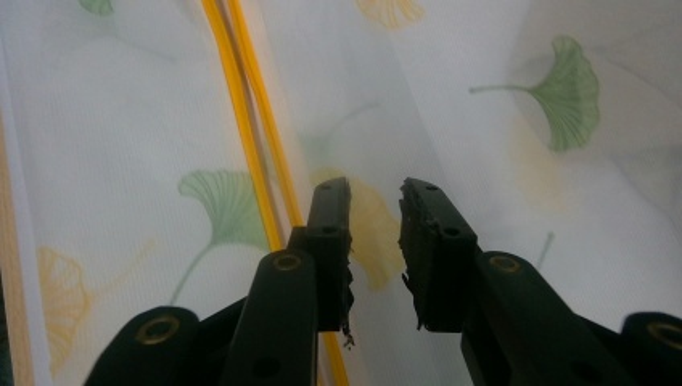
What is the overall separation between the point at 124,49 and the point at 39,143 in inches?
2.22

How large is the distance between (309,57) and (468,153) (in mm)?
93

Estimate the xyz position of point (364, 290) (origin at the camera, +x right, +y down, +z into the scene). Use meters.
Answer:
(0.011, 0.043, 0.155)

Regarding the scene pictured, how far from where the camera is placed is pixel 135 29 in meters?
0.165

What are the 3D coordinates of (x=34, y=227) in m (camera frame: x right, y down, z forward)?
(-0.127, 0.014, 0.144)

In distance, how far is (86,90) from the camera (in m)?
0.157

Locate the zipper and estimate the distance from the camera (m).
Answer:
[250, 127], 0.163 m

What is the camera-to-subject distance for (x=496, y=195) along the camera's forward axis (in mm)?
169

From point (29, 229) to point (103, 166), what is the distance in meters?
0.037

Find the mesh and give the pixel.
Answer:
(499, 161)

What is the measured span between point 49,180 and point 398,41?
0.174 m

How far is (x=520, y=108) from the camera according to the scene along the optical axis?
177 millimetres

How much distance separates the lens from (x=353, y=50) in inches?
6.98

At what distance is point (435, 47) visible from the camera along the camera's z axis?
7.11 inches

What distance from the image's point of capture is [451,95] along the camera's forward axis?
0.177 meters

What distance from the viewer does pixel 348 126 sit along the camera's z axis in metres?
0.170
